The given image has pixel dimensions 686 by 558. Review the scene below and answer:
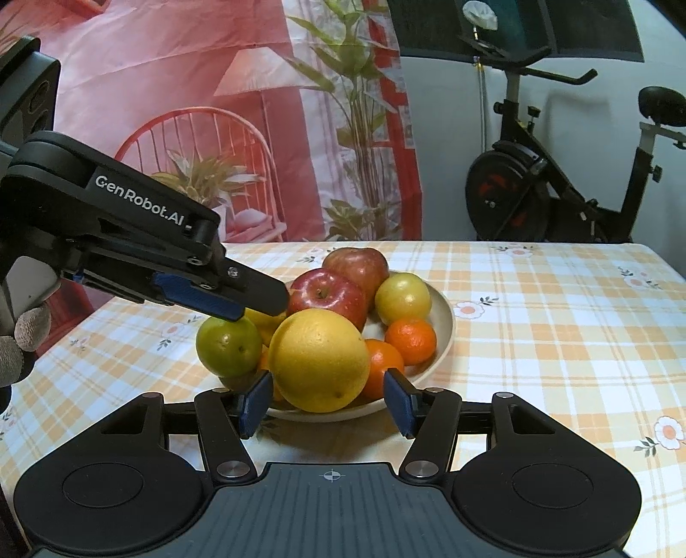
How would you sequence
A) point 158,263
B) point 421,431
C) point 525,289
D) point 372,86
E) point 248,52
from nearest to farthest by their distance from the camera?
point 421,431, point 158,263, point 525,289, point 248,52, point 372,86

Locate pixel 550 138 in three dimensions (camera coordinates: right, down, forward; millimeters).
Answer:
(990, -719, 1034)

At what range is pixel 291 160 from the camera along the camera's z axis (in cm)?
75.8

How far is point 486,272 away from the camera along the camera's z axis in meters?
0.337

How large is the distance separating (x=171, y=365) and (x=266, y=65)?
718 millimetres

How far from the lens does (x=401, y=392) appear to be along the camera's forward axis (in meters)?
0.104

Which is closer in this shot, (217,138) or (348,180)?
(217,138)

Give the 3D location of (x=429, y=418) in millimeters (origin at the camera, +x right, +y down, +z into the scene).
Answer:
(27, 32, 80)

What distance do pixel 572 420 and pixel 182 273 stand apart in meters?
0.233

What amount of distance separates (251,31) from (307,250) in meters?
0.603

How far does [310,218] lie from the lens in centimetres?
85.1

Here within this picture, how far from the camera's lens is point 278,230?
813mm

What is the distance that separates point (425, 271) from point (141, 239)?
1.072ft

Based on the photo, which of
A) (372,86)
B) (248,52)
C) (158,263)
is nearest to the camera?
(158,263)

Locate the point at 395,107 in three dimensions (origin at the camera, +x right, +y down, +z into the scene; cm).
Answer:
(20.7, -60.2, 85.3)

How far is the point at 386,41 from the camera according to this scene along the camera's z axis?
74.2 centimetres

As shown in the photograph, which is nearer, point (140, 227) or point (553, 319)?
point (140, 227)

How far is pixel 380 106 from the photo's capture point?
2.713 feet

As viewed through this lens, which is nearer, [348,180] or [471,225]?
[348,180]

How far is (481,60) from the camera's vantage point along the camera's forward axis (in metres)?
0.781

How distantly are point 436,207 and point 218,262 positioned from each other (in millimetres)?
1522

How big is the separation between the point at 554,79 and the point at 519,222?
2.195 ft

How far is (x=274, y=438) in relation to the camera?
0.195m
